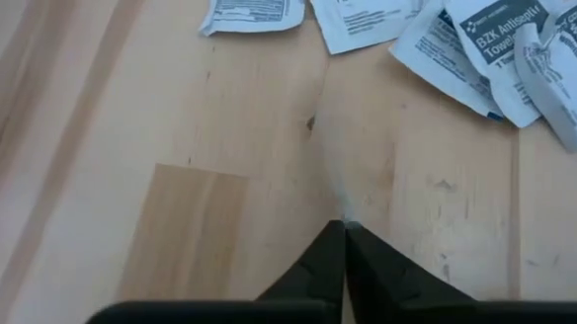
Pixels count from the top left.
Is the left half of the image free of the dark label at [489, 28]?
Answer:
yes
Which image direction, right or left, takes a centred tool away from the dark label at [489, 28]?
Answer:
left
